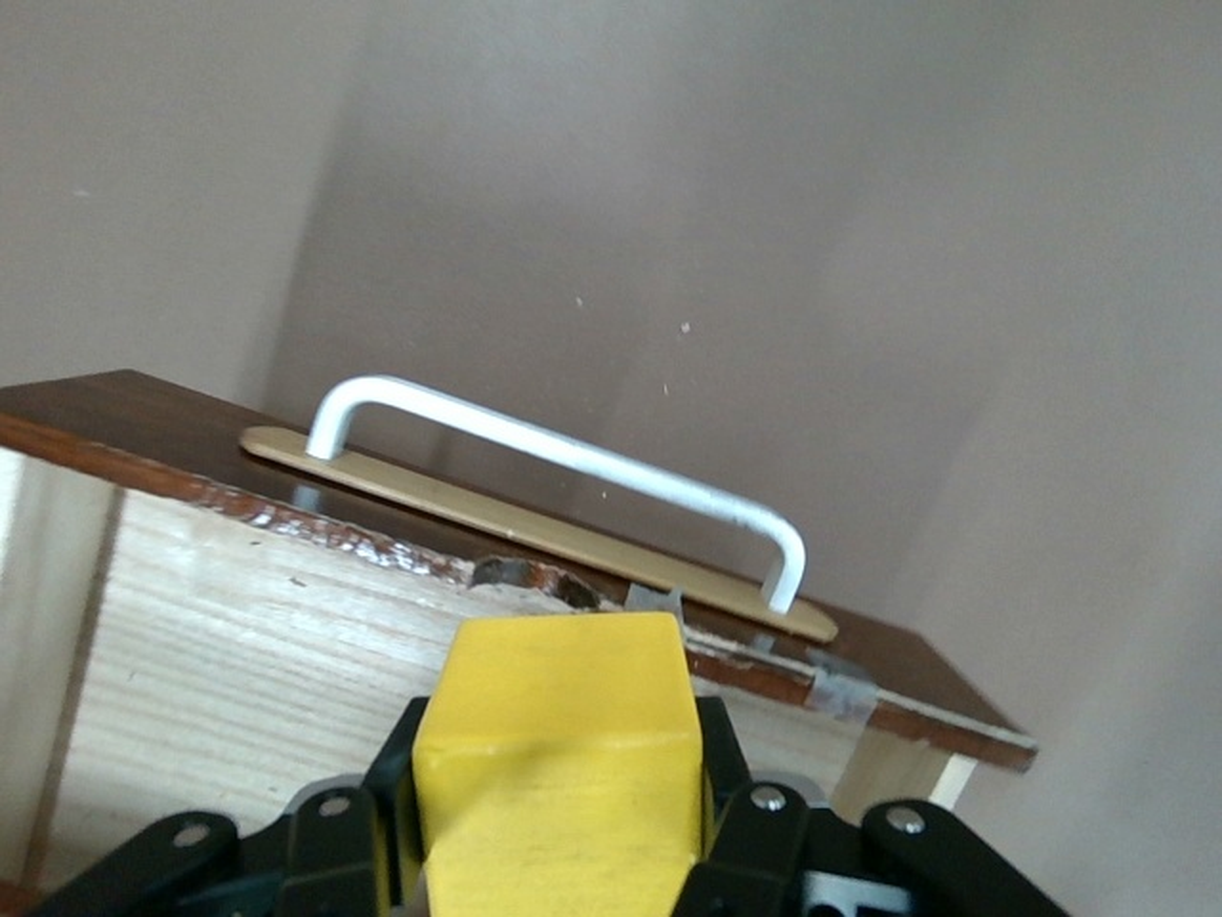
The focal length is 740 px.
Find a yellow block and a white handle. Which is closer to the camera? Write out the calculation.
Yellow block: pixel (558, 740), depth ≈ 13.1 cm
White handle: pixel (367, 390), depth ≈ 22.8 cm
Compare the depths: 13.1 < 22.8
Closer: yellow block
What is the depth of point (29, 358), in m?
0.361
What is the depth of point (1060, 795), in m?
0.463
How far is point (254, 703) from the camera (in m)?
0.285
